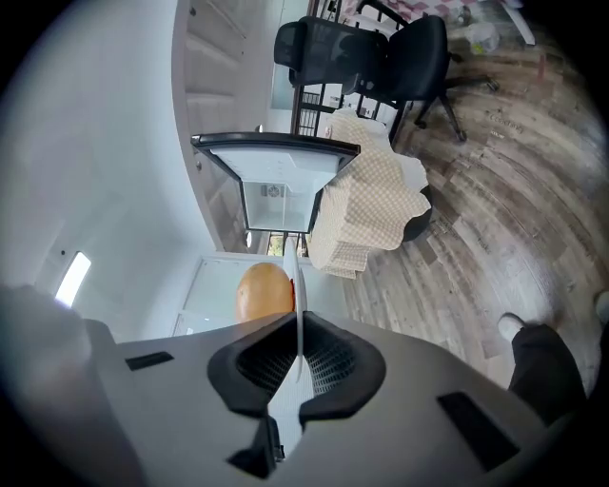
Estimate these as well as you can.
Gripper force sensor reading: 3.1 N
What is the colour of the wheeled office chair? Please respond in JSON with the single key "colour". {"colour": "black"}
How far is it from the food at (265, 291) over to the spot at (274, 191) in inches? About 39.3 in.
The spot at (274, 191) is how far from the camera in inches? About 40.0 in.
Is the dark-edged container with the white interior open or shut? Open
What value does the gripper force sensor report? The gripper force sensor reports 3.1 N.
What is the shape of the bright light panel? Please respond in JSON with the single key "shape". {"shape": "rectangular"}
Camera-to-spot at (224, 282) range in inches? About 79.5 in.
